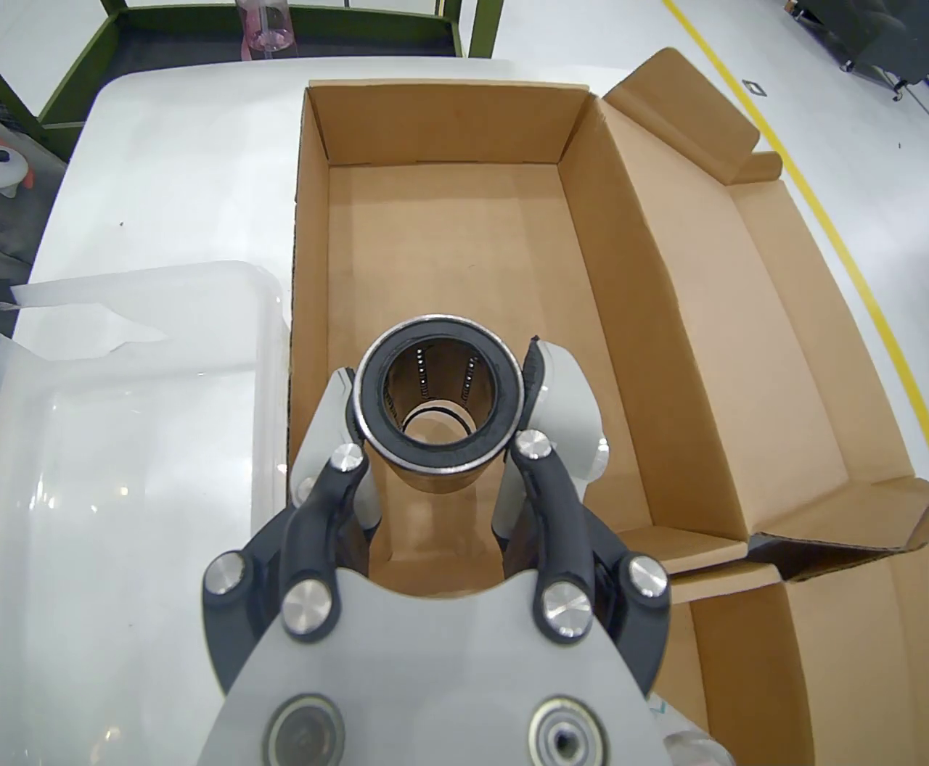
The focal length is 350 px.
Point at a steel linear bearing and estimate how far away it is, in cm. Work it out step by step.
Pixel: (438, 455)
Opposite edges: (379, 337), (498, 455)
Size in the image = sqrt((498 - 379)^2 + (455 - 337)^2) = 168 px
Real size ≈ 5.2 cm
Distance from the camera = focal length * real size / size in the image = 350 * 5.2 / 168 = 10.8 cm
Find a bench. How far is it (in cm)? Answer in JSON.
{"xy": [180, 145], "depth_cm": 29.3}
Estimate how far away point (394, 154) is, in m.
0.285
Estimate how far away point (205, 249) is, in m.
0.263
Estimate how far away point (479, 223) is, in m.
0.280
